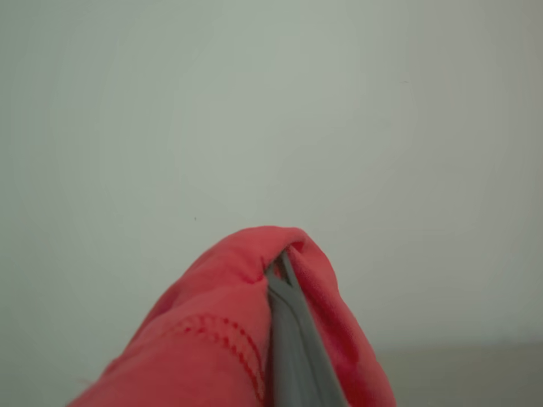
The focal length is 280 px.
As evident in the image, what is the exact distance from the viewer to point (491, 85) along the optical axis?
28.06 inches

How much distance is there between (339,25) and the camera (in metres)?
0.65

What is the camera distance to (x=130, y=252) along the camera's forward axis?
0.60 meters

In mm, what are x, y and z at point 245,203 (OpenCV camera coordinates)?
(-64, 0, 637)

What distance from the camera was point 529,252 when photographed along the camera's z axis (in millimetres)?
755

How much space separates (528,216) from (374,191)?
1.518 feet

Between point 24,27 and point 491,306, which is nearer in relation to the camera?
point 24,27

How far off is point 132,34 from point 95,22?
0.247 feet

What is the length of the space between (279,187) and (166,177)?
0.838 ft

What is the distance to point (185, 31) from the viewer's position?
23.45 inches

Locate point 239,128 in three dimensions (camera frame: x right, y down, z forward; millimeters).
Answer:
(-74, -167, 628)

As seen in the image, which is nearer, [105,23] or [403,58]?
[105,23]

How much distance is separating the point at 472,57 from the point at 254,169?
0.61 metres

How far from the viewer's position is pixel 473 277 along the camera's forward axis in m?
0.73

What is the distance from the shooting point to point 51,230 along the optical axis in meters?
0.57

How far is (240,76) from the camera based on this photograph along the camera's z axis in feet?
2.04

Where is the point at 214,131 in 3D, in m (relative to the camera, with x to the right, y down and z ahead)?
(-0.130, -0.158, 0.620)

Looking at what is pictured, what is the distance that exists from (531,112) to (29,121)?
1.21m

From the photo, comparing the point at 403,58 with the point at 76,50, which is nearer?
the point at 76,50

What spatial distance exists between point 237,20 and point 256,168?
1.040 ft

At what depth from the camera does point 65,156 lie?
1.873 feet
